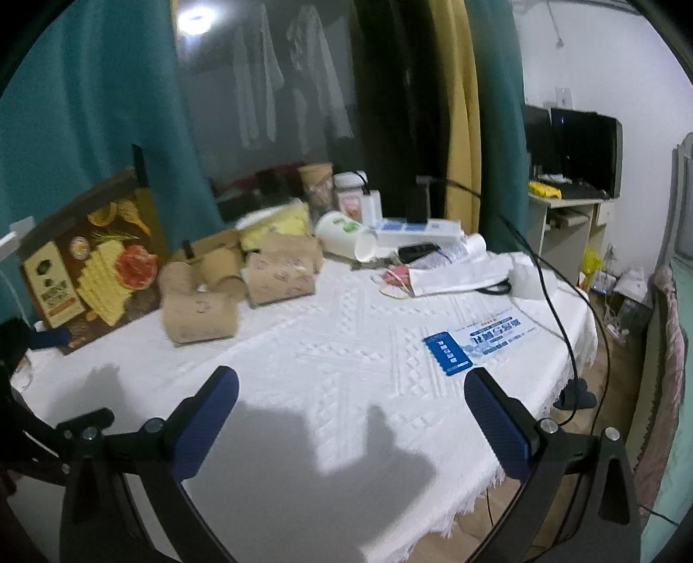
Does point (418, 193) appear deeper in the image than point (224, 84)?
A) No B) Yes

A)

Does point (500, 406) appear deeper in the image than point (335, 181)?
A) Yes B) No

B)

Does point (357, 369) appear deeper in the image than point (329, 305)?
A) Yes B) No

B)

